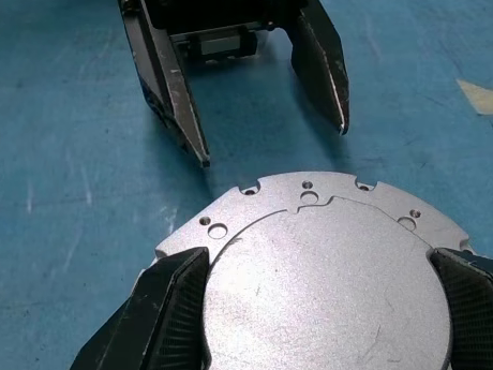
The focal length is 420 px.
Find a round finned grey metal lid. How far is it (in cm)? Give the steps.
Pixel: (328, 326)
Endpoints: (208, 349), (432, 269)
Span in pixels = √((432 − 208)² + (349 − 269)²) = 238 px
Actual span ≈ 5.3 cm
Distance = focal length × actual span / span in pixels = 420 × 5.3 / 238 = 9.4 cm
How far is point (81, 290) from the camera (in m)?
0.139
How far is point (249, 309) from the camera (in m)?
0.088
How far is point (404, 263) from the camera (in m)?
0.097
